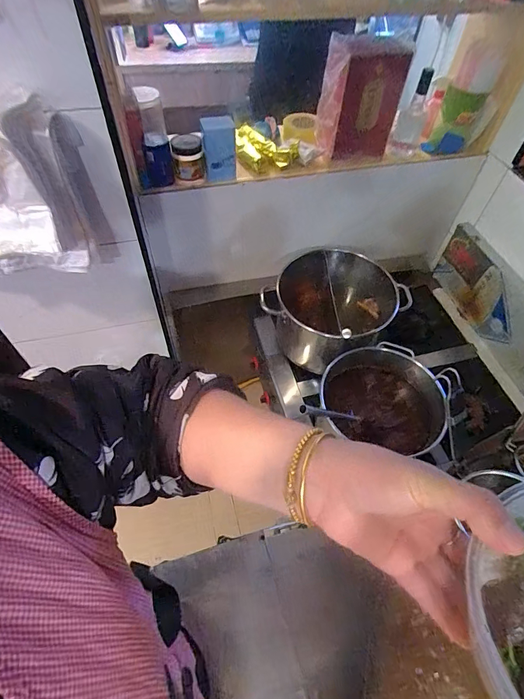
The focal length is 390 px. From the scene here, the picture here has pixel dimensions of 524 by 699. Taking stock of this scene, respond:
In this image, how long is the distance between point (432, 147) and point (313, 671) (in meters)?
1.219

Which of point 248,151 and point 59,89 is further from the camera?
point 248,151

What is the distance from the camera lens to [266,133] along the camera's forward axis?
116.2 cm

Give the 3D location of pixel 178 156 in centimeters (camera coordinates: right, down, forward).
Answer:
(-20.5, -47.3, 94.4)

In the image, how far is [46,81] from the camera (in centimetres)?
60.8

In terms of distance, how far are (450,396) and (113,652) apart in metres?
0.453

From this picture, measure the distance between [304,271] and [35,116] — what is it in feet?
2.639

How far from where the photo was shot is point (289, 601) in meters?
0.551

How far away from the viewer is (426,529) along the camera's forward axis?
260 millimetres

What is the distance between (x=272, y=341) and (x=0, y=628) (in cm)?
117.0

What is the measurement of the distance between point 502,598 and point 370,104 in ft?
3.482

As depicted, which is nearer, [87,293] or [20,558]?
[20,558]

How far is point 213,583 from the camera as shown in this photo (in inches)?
21.78

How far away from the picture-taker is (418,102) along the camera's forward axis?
3.250 feet

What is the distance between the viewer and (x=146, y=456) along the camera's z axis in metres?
0.327

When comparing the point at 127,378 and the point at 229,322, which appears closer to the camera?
the point at 127,378

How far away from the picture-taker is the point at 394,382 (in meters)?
1.039

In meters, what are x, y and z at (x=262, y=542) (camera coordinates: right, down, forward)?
(0.001, 0.293, 0.587)

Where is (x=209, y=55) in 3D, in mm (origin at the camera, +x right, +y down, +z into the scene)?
(-217, -1225, 1608)

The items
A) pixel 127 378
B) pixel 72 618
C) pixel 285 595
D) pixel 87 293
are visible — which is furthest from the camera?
pixel 87 293

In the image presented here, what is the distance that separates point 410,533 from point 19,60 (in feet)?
2.512

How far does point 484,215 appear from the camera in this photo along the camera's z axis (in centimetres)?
119.2

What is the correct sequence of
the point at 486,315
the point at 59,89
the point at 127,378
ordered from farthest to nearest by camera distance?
the point at 486,315 > the point at 59,89 > the point at 127,378
